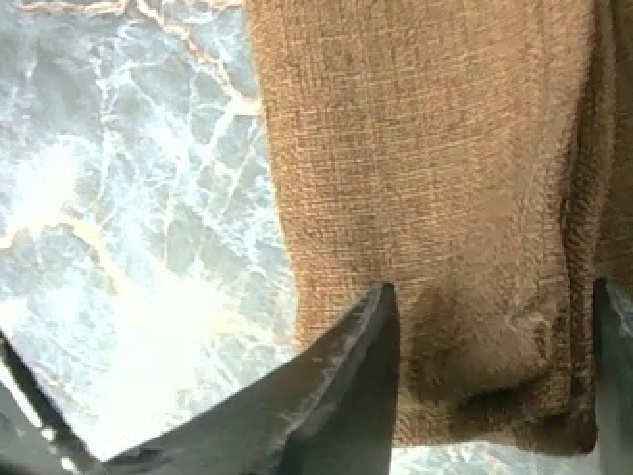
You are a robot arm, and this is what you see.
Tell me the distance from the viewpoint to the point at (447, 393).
approximately 5.7 inches

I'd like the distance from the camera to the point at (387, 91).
approximately 6.4 inches

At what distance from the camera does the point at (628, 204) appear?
approximately 5.5 inches

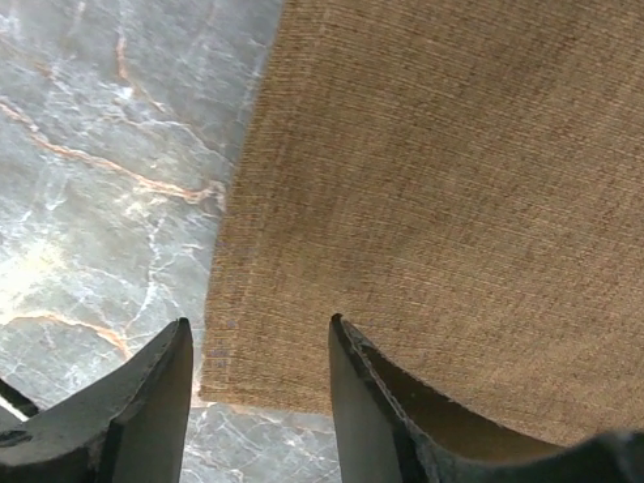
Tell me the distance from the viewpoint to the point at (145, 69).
approximately 5.4 inches

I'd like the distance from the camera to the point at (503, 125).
approximately 5.9 inches

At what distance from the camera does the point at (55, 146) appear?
approximately 5.7 inches

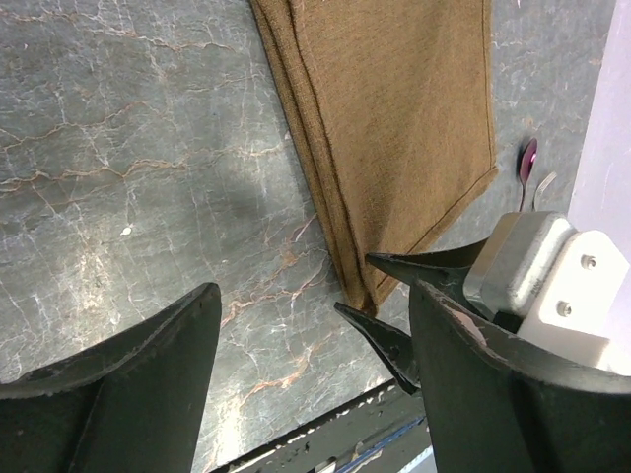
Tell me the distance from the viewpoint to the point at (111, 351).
approximately 3.4 inches

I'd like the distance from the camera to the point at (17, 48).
approximately 6.1 inches

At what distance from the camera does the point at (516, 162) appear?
approximately 20.0 inches

